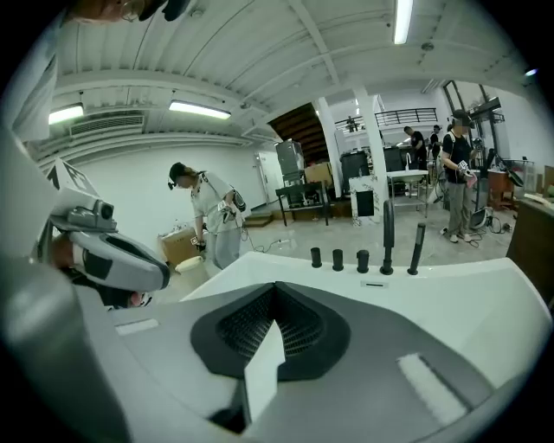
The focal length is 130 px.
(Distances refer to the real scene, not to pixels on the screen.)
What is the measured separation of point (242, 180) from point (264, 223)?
1772 mm

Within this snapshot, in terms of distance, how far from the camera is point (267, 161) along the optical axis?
16.154 feet

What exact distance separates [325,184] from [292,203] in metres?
0.94

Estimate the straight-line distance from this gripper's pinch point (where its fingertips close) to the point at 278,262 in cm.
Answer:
59.9

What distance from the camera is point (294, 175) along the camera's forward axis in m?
3.16

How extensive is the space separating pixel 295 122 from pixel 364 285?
12.914 feet

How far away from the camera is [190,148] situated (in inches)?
108.34

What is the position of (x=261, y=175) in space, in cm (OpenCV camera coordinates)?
(-51.5, -166.8, 473.1)

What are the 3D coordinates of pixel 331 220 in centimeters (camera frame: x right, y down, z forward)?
(119.6, 1.0, 264.8)

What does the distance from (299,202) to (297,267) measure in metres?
2.65

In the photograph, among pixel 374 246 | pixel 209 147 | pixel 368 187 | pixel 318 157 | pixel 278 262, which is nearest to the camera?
pixel 278 262

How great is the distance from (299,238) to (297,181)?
139.3 cm

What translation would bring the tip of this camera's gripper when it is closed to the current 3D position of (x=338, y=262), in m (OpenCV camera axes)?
(0.264, 0.124, 0.388)

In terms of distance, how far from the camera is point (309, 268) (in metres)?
0.57

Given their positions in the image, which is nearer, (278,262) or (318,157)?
(278,262)

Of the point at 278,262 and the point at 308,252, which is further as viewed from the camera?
the point at 308,252

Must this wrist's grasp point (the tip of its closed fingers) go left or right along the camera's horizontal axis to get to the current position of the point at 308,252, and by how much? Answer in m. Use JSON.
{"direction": "right", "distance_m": 0.475}

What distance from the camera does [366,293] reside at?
42.5cm

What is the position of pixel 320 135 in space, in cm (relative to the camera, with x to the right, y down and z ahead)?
(133.2, -249.5, 336.3)

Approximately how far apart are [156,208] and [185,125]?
6.544 feet

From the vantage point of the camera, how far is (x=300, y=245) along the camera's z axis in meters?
2.03

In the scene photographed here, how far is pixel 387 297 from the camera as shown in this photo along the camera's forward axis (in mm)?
373

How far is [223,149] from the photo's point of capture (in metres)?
3.57

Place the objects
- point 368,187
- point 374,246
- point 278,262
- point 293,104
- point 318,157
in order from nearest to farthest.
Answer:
point 278,262 → point 374,246 → point 368,187 → point 293,104 → point 318,157

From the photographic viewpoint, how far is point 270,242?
95.46 inches

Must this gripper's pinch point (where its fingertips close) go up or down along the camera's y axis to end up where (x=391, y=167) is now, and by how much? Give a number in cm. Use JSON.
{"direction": "up", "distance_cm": 111.3}

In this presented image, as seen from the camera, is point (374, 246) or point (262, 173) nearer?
point (374, 246)
